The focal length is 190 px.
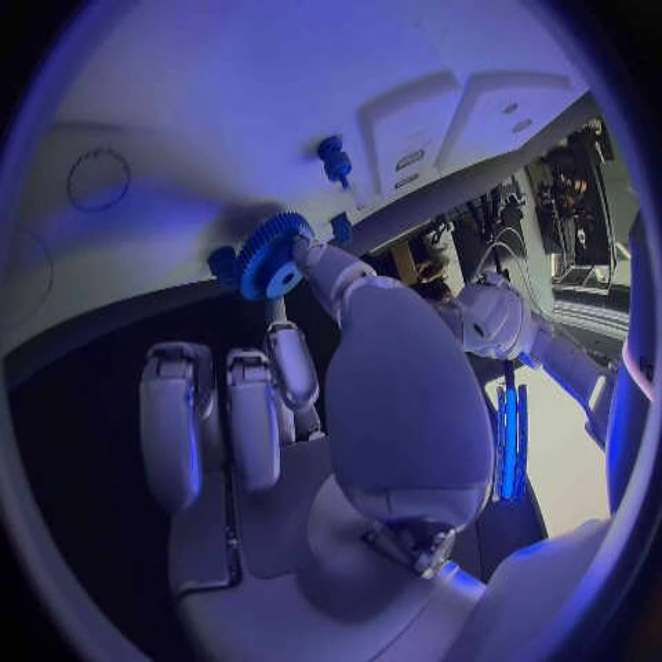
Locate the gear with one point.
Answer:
(273,255)

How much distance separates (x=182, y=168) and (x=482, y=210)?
0.85 metres

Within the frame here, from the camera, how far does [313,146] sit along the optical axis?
0.08m

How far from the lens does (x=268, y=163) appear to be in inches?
2.94

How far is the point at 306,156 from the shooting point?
0.08 m

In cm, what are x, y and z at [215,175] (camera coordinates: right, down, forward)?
(-4.8, -5.5, 6.3)

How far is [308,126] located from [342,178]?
0.102 feet

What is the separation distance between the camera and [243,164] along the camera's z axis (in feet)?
0.22

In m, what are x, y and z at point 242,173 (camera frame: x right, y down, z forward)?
(-0.040, -0.060, 0.071)

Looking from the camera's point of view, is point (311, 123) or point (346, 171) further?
point (346, 171)

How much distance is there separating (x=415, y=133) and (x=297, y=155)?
7.8 cm

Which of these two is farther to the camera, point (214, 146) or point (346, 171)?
point (346, 171)

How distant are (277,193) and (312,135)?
4.0 centimetres

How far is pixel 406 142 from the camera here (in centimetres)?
9.3

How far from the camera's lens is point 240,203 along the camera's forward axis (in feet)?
0.30

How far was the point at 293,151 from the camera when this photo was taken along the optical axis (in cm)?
7.5

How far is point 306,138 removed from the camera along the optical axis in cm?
7.1
